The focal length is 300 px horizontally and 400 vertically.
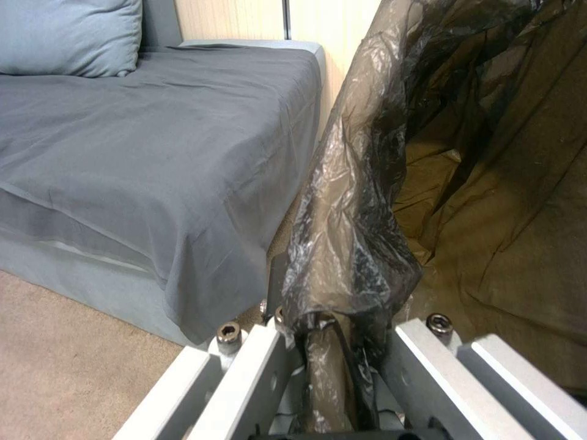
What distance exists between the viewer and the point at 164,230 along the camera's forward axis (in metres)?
0.411

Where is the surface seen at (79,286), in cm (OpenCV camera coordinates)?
(-45.9, 10.1, 64.2)

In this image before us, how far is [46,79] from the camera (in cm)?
86.8

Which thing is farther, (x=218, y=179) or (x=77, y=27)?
(x=77, y=27)

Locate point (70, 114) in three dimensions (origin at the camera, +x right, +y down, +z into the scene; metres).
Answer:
(-0.491, -0.184, 0.659)

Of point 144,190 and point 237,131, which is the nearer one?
point 144,190

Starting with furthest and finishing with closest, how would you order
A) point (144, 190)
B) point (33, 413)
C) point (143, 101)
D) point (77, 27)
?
point (77, 27) > point (143, 101) > point (33, 413) > point (144, 190)

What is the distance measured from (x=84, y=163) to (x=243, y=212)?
27.1 centimetres

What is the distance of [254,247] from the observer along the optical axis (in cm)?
51.3

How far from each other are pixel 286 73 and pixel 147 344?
1.882 ft

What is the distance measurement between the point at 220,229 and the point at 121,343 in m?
0.362

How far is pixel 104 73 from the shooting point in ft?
2.808

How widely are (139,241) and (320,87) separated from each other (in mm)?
641

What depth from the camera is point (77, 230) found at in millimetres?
484

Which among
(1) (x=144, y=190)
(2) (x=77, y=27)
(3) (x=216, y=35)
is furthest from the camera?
(3) (x=216, y=35)

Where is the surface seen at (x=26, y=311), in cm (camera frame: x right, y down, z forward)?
(-61.9, 15.2, 69.4)

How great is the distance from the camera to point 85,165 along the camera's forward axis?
48.8 cm

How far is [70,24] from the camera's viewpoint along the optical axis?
2.804ft

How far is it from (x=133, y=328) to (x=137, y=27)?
26.65 inches

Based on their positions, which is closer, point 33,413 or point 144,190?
point 144,190

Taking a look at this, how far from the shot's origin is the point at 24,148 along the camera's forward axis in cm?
54.9

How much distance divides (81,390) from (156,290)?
22.5 centimetres

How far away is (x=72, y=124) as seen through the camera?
617 mm
